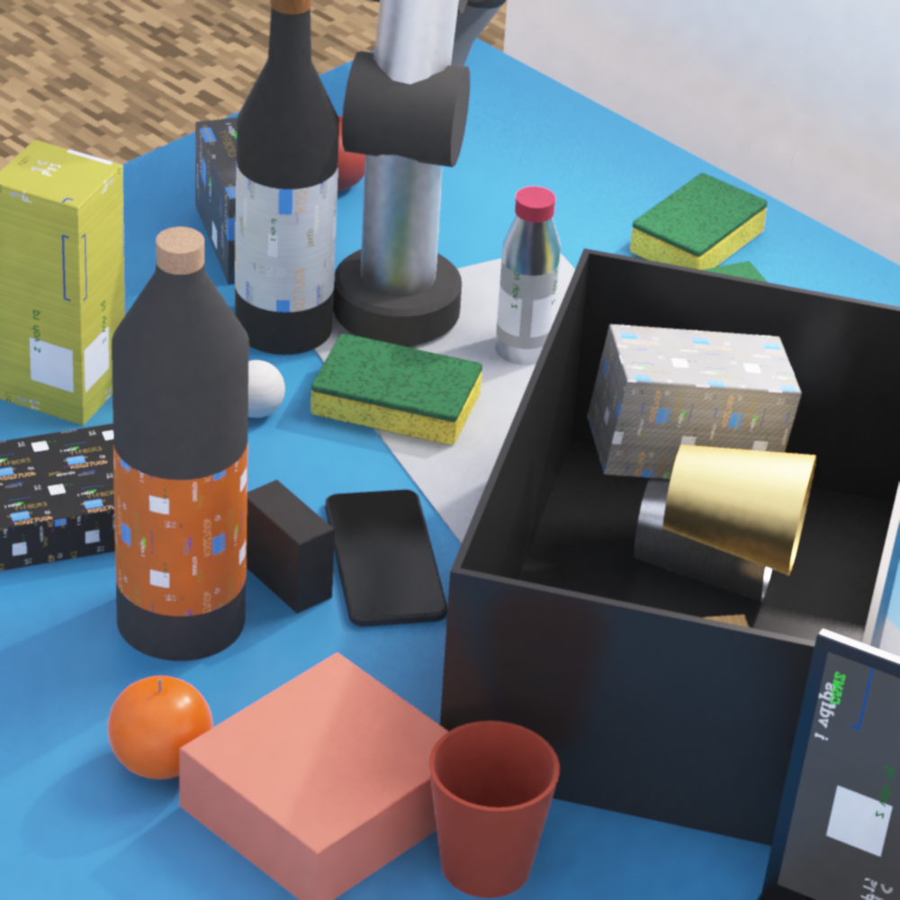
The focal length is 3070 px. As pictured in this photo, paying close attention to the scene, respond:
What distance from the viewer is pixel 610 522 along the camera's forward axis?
2209 mm

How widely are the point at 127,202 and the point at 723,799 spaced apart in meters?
0.84

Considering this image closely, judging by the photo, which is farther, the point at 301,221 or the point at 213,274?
the point at 213,274

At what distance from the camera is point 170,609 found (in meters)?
2.05

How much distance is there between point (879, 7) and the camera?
2.54m

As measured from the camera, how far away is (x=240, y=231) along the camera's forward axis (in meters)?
2.31

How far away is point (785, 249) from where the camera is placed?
2515mm

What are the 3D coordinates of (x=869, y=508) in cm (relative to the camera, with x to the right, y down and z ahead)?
(30.6, 4.3, 223.8)

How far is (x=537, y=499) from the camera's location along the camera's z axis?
2171 millimetres

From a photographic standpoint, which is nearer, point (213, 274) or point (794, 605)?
point (794, 605)

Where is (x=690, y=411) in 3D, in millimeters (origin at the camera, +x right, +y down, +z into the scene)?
(163, -26, 2085)

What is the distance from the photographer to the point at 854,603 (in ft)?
7.06

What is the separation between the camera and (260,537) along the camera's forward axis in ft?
6.96

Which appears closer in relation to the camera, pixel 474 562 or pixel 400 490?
pixel 474 562

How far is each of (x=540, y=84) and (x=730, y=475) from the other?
2.496 feet

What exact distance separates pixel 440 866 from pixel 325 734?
110 mm

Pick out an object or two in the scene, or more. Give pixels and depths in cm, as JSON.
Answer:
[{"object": "sponge", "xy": [698, 224], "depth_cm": 248.2}]

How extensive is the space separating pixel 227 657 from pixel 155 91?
86.80 inches
